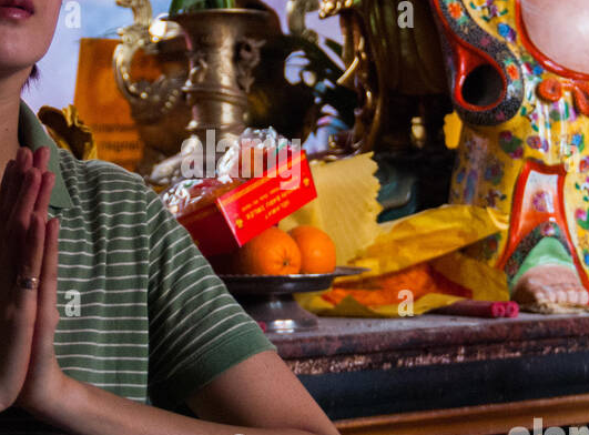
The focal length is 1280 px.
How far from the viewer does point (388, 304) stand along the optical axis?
1575 mm

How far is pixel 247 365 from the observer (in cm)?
98

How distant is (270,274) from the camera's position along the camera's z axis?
1.36m

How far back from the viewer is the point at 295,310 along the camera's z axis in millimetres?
1380

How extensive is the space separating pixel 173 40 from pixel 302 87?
24 cm

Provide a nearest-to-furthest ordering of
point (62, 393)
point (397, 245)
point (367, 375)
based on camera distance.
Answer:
point (62, 393)
point (367, 375)
point (397, 245)

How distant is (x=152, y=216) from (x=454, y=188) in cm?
80

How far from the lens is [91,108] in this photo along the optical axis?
2017 mm

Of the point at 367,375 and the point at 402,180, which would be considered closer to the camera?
the point at 367,375

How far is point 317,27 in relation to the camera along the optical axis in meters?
3.48

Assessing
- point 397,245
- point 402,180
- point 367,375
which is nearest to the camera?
point 367,375

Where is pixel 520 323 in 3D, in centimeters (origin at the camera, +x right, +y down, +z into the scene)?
(26, 12, 149)

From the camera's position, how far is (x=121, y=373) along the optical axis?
0.96 metres

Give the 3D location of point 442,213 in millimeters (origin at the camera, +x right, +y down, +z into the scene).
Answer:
(184, -5, 1610)

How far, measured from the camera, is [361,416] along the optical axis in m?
1.36

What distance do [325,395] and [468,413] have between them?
0.23 m

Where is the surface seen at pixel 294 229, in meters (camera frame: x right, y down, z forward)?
(0.00, 0.01, 1.48)

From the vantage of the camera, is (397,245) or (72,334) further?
(397,245)

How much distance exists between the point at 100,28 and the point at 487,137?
7.70 feet

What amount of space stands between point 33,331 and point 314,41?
1.36m

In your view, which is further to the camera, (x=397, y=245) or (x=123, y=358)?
(x=397, y=245)

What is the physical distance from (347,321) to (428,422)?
147mm

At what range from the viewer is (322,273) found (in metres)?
1.40
